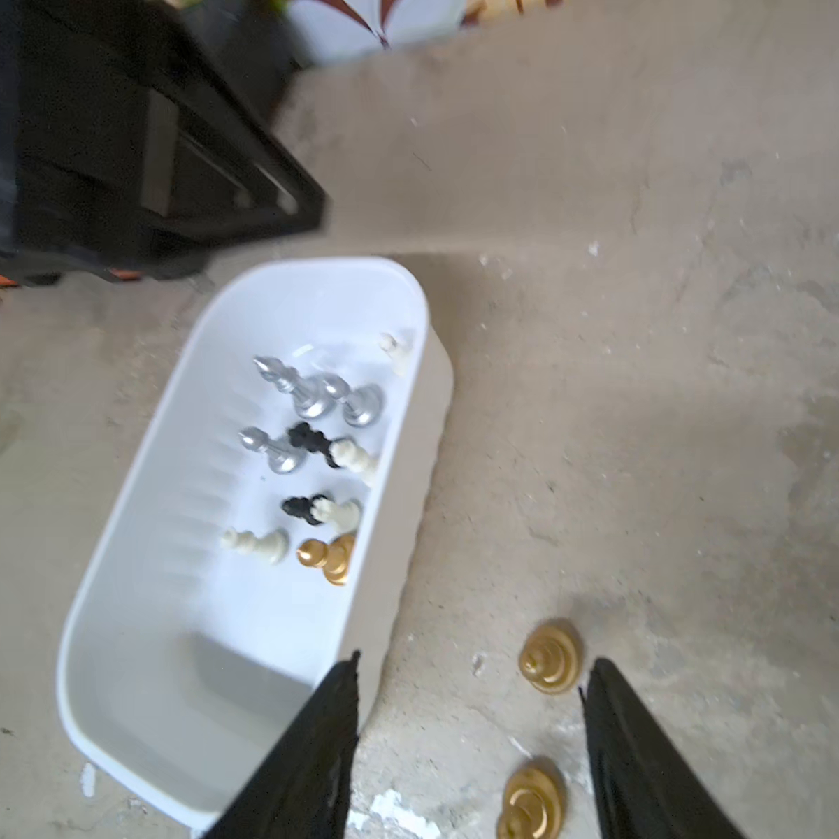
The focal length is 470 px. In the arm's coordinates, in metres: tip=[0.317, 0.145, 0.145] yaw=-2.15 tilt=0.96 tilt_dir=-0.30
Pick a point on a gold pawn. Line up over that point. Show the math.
Gold pawn: at (552, 651)
Where the gripper would land: (579, 673)
Offset right in the image ≈ -0.009 m
Offset up in the image ≈ 0.008 m
Image right, in the arm's axes = (cos(yaw), sin(yaw)) = (cos(-2.15), sin(-2.15)) = (-0.547, -0.837)
Image up, in the arm's axes = (-sin(yaw), cos(yaw)) = (0.837, -0.547)
Move = offset right · image right + offset up · image up = -0.009 · (-0.547, -0.837) + 0.008 · (0.837, -0.547) = (0.012, 0.003) m
New position = tip + move = (0.317, 0.145) + (0.012, 0.003) = (0.329, 0.148) m
Length of the move = √(0.012² + 0.003²) = 0.012 m
Lined up already (within 0.02 m)? 0.012 < 0.02, so yes
